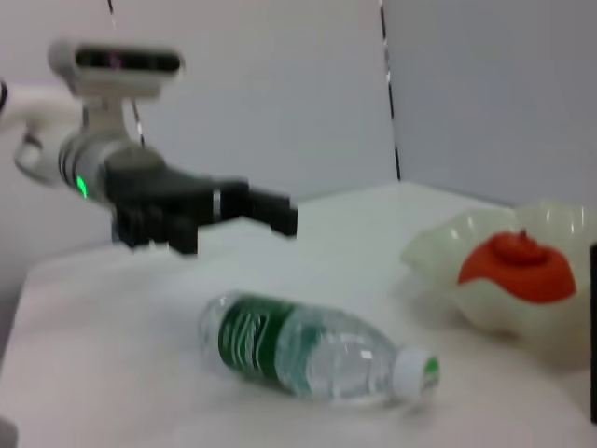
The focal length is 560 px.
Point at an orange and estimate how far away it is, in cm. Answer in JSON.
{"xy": [516, 265], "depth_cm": 43.0}
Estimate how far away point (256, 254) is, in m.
0.699
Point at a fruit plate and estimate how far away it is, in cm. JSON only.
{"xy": [439, 252], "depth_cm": 50.8}
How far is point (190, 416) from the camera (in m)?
0.388
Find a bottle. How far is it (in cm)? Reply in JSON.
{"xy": [313, 349], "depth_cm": 35.9}
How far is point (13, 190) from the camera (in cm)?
76.1
